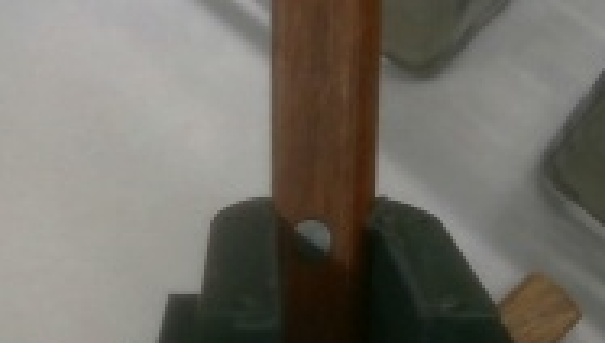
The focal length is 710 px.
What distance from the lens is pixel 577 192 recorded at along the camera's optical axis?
19.0 cm

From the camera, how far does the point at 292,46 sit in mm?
83

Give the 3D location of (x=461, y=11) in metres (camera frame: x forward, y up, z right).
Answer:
(0.186, 0.041, 0.040)

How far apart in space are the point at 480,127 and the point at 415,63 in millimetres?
26

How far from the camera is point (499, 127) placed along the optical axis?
20.5 cm

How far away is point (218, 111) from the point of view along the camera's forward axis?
20.8 centimetres

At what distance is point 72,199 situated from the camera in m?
0.198

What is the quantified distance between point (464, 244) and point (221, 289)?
0.422 feet

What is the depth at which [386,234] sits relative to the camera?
85 mm

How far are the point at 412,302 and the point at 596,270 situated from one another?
134 millimetres

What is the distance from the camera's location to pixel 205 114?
0.208 metres

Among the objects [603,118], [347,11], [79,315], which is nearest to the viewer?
[347,11]

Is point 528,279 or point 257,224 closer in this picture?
point 257,224

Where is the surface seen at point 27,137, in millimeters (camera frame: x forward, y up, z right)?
(205, 10, -82)

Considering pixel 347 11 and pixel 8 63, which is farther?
pixel 8 63

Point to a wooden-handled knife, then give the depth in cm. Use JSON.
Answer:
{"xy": [325, 63], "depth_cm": 8.2}

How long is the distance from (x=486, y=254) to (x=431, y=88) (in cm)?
5.1

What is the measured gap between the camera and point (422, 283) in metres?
0.076
